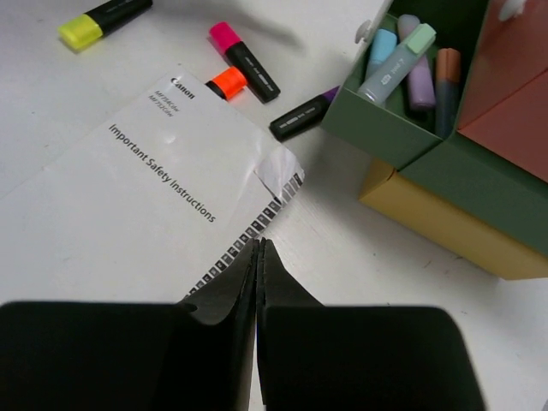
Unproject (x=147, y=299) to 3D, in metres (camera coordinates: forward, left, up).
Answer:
(0.280, 0.106, -0.074)

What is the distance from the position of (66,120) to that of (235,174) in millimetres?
173

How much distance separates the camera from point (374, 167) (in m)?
0.361

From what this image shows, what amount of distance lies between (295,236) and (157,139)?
0.164 metres

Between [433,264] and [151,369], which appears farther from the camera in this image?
[433,264]

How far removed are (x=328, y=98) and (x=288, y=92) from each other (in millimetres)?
47

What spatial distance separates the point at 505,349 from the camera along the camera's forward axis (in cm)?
35.8

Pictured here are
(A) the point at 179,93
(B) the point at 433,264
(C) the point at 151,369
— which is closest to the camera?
(C) the point at 151,369

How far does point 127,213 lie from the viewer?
0.295 m

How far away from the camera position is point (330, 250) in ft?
1.127

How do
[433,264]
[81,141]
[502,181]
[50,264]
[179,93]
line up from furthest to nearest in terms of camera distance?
[433,264], [179,93], [81,141], [50,264], [502,181]

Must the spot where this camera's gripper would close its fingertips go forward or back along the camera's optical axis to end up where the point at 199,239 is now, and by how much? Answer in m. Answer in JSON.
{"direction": "forward", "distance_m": 0.144}

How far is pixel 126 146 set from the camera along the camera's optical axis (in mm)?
311

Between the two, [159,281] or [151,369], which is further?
[159,281]

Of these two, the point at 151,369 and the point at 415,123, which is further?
the point at 415,123

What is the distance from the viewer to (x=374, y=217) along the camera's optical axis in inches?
14.46

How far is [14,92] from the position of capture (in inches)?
12.40

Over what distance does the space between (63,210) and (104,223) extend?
3.7cm

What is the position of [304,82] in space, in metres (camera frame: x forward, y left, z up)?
(0.400, -0.036, 0.153)

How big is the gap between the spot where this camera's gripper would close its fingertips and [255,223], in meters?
0.147

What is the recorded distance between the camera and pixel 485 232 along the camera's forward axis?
0.307 m

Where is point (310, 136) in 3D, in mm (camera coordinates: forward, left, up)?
(379, -41, 84)

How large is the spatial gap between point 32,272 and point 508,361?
1.537ft

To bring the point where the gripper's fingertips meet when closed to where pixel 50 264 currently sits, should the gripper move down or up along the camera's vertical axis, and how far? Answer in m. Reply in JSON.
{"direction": "down", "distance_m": 0.028}

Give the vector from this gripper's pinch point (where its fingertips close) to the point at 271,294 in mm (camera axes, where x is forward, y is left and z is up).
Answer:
(-63, -6, -5)

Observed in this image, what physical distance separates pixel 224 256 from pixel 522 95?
0.233 meters

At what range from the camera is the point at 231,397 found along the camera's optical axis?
7.0 centimetres
